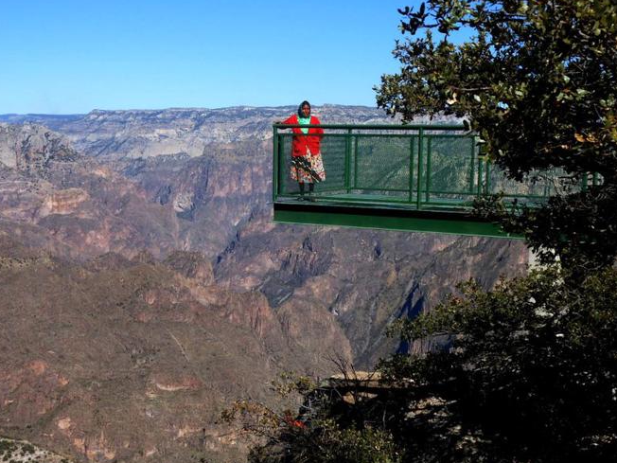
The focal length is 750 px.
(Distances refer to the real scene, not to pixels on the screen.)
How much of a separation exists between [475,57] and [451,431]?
835 centimetres

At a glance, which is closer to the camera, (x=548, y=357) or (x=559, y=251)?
(x=559, y=251)

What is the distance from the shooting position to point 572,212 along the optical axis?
25.2 feet

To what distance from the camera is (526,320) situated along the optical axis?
15.4 meters

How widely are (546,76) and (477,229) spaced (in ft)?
21.8

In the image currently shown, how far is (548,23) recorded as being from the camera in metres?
6.28

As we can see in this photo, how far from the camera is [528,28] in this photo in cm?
698

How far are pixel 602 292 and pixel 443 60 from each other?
760 centimetres

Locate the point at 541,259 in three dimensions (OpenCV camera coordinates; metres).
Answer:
(2.59, 0.32, 8.29)

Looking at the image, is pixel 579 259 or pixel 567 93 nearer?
pixel 567 93

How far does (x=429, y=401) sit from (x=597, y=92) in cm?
1089

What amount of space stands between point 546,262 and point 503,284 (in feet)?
34.7

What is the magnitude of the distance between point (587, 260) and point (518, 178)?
2305mm

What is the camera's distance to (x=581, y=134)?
650 centimetres

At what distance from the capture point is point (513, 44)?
24.8ft

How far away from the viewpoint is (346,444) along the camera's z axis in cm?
1245

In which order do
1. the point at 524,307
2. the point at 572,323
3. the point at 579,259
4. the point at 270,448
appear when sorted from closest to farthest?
the point at 579,259
the point at 572,323
the point at 524,307
the point at 270,448

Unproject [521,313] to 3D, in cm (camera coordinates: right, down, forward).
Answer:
(448, 173, 1566)

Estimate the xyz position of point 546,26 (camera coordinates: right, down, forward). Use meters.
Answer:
(2.02, -1.73, 6.31)

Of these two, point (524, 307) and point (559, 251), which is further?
point (524, 307)

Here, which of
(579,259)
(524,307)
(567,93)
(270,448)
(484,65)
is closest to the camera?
(567,93)

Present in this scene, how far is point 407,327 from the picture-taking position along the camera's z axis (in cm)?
1880

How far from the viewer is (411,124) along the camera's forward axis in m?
13.5
